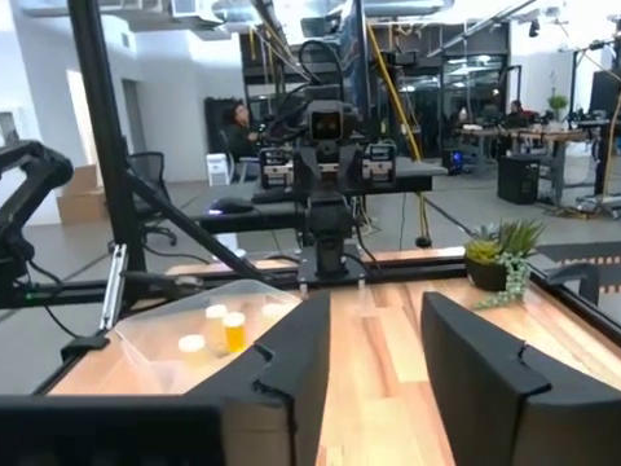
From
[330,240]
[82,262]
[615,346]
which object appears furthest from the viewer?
[82,262]

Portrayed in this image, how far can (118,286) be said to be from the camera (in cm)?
70.3

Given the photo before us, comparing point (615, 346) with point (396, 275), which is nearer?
point (615, 346)

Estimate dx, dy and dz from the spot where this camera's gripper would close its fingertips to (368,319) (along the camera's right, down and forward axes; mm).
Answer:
(72, 116, 539)

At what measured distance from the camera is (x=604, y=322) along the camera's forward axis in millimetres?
540

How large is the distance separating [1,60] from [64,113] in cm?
75.1

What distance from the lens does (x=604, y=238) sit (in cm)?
348.7

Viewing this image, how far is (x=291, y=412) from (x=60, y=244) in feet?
17.00

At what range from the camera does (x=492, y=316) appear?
61.5 centimetres

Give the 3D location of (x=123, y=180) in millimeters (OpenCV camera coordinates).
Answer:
(-317, -89, 734)

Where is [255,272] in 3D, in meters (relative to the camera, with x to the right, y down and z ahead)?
(-0.100, 0.073, 0.782)

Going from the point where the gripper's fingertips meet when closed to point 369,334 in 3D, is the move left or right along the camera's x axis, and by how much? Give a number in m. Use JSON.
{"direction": "right", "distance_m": 0.067}

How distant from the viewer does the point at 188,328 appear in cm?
57.6

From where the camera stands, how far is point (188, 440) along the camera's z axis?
36 millimetres

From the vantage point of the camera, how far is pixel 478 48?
518.6 centimetres

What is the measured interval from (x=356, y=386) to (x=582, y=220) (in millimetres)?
4537

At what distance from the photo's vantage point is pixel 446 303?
0.09 meters

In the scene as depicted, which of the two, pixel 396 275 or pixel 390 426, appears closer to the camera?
pixel 390 426

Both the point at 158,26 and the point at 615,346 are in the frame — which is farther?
the point at 158,26

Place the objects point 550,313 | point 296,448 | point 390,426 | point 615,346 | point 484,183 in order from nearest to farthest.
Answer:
point 296,448 → point 390,426 → point 615,346 → point 550,313 → point 484,183

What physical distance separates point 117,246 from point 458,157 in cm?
546.2

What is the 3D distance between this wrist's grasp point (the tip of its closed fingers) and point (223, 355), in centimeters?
48.1

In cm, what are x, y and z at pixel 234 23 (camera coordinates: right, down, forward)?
(-95.7, -267.2, 540.0)

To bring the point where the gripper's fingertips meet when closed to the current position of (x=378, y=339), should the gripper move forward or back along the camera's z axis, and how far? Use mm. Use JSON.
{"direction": "forward", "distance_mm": 476}

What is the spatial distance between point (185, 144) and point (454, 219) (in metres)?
3.60

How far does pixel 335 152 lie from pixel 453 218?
4.11 metres

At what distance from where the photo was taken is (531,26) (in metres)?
5.02
